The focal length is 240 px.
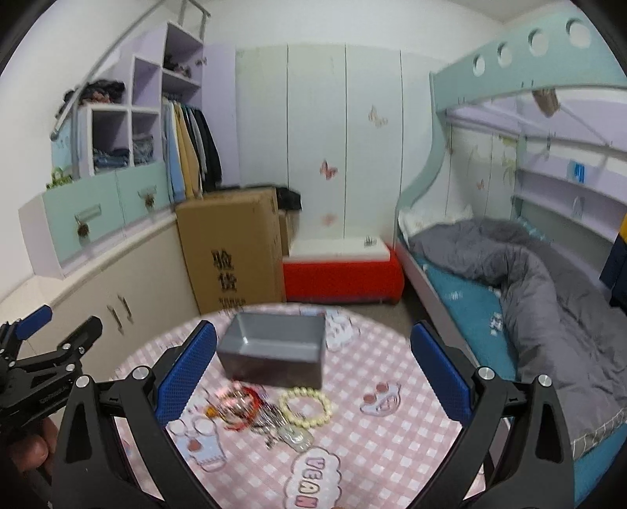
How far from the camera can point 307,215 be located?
1.706 metres

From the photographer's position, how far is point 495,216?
62.29 inches

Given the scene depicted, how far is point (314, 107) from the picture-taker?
139.3 centimetres

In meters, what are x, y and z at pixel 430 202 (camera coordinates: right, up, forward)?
(0.858, 0.386, 1.596)

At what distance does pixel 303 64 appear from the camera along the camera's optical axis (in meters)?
1.262

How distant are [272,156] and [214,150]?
1.309 ft

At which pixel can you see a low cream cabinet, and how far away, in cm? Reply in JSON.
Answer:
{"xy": [129, 298], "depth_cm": 70.6}

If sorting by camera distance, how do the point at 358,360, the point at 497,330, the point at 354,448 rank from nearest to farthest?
the point at 354,448 < the point at 358,360 < the point at 497,330

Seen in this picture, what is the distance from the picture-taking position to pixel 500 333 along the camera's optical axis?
671 millimetres

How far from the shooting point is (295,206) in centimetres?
150.0

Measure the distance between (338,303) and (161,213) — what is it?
48.61 inches

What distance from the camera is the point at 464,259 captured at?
1064 mm

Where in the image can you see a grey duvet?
(529,274)

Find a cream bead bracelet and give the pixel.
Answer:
(307, 406)

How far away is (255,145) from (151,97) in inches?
31.50

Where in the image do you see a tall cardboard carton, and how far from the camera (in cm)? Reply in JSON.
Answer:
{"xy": [231, 251], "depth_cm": 105.7}

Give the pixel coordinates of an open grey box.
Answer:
(274, 352)

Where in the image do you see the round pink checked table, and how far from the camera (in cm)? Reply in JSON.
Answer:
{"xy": [372, 450], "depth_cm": 20.5}

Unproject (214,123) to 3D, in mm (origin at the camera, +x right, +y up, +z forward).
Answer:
(-656, 888, 1357)

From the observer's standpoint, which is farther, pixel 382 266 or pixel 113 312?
pixel 382 266

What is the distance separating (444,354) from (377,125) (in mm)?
1667

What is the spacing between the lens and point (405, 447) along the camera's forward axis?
20.1cm
